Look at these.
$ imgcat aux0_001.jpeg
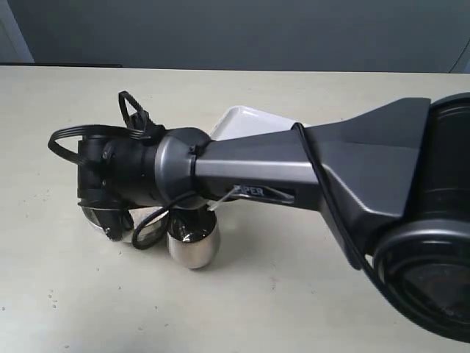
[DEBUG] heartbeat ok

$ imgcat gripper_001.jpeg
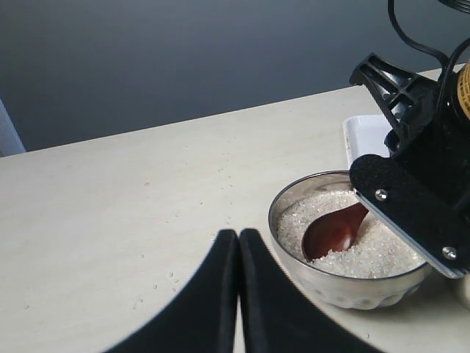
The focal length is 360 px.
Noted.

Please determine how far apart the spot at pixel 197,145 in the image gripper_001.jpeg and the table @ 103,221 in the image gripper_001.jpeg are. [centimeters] roughly 20.8 centimetres
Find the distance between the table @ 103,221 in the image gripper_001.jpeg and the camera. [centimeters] roughly 46.8 centimetres
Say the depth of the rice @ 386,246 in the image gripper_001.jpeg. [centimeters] roughly 33.9 centimetres
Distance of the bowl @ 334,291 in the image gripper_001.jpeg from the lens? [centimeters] roughly 28.1 centimetres
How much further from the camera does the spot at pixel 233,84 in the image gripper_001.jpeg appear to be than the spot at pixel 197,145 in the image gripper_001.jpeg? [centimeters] roughly 34.6 centimetres
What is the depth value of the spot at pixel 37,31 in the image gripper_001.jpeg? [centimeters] roughly 82.9 centimetres
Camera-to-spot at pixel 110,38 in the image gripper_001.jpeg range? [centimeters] roughly 85.7 centimetres
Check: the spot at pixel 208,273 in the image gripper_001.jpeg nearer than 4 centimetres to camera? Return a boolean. false
